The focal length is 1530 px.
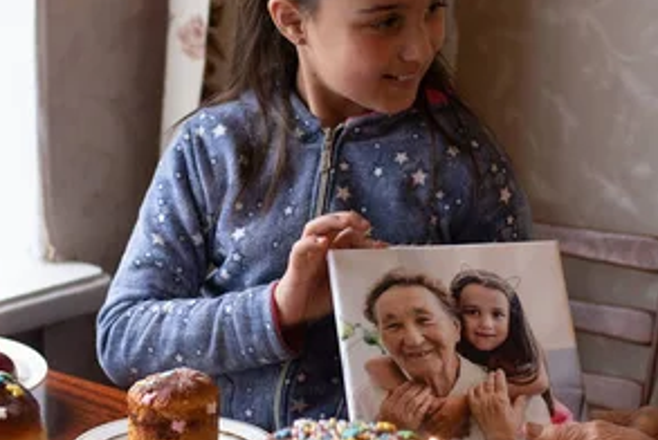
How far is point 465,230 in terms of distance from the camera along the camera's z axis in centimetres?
203

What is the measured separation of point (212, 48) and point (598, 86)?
815 millimetres

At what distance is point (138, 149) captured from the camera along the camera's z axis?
2587 millimetres

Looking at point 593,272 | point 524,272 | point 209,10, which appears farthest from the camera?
point 593,272

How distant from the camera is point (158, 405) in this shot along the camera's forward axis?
1.60 m

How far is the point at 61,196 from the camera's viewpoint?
8.16 ft

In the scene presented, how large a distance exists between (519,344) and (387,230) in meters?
0.36

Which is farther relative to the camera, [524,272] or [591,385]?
[591,385]

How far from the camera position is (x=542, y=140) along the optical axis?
2.96 meters

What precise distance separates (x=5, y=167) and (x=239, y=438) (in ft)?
3.06

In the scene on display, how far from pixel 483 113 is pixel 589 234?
2.16ft

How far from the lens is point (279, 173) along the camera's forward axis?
2007 millimetres

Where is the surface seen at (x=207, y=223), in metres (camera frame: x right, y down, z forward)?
(-0.16, 0.00, 2.03)

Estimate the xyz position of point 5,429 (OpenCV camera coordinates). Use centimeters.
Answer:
(-31, 20, 146)

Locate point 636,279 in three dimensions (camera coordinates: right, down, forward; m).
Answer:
(0.58, 0.11, 2.88)

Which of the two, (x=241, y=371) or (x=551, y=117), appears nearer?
(x=241, y=371)

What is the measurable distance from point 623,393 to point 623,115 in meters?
0.63

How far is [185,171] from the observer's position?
202 centimetres

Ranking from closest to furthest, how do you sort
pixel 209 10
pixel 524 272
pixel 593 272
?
pixel 524 272, pixel 209 10, pixel 593 272

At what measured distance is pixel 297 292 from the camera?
1.83 m

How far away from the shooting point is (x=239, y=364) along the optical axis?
1899 mm

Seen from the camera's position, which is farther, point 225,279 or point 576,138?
point 576,138

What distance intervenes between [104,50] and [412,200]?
733 mm
